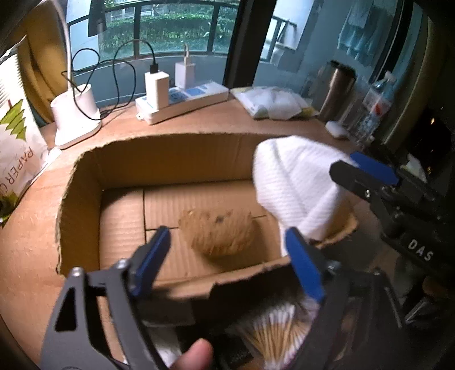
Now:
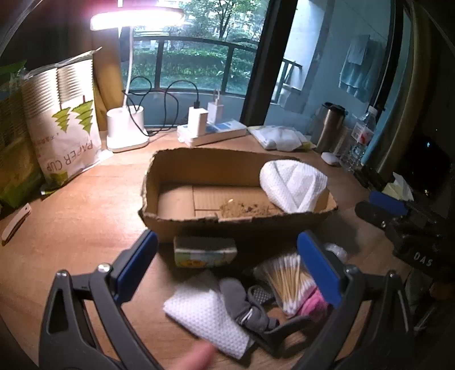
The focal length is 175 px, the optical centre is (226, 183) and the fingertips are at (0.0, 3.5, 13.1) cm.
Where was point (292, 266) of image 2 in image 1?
[281, 322]
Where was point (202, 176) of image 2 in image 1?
[159, 175]
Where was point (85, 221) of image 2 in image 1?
[35, 252]
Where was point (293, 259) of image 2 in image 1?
[283, 314]
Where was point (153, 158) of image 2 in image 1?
[75, 167]
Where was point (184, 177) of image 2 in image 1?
[132, 178]
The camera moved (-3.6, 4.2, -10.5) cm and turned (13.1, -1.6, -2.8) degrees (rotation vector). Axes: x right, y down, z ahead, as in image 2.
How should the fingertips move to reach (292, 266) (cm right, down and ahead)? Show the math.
Same point in image 1: (281, 322)
Lens distortion: too large to triangulate
Depth by eye ≈ 18.1 cm
Right of the camera ≈ 7.9 cm
Down from the camera ≈ 9.8 cm
From the fingertips = (right, down, depth) - fingertips = (7.9, 9.8, 18.1) - (0.0, 3.5, 13.1) = (7.9, 6.3, 5.0) cm
Is that point where the fingertips would close? no
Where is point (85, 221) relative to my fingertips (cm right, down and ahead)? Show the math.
Same point in image 1: (35, 252)
Lens distortion: too large to triangulate
Depth by eye ≈ 19.2 cm
Right of the camera ≈ -20.9 cm
Down from the camera ≈ 5.6 cm
From the fingertips = (right, down, depth) - fingertips = (-20.9, 5.6, 19.2) - (0.0, 3.5, 13.1) = (-20.9, 2.1, 6.1) cm
Is that point where the fingertips would close? no
